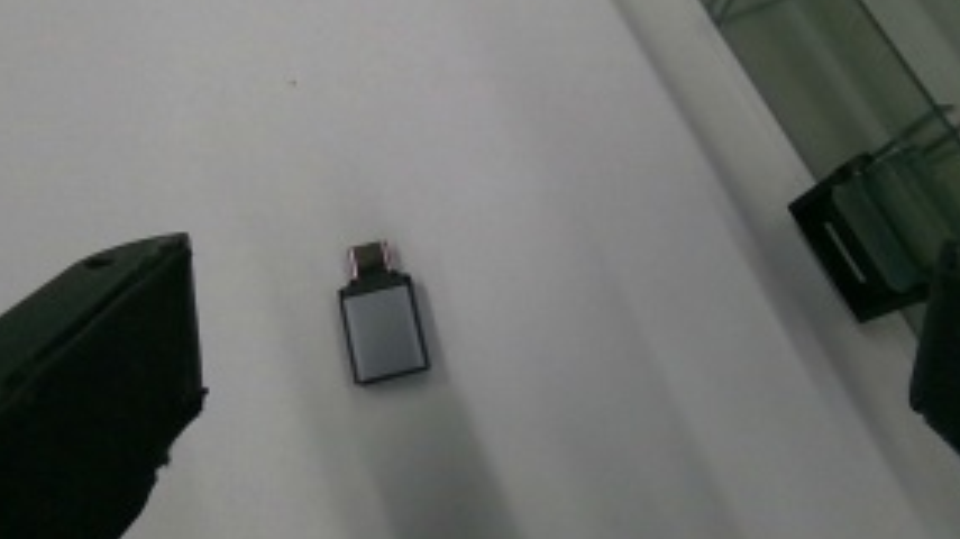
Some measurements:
Q: the small dark adapter, width
Use inches.
A: about 0.5 inches
Q: The small dark adapter: how long (inches)?
A: about 1.0 inches
Q: How far does the camera sit from the small dark adapter (inches)?
A: about 5.5 inches
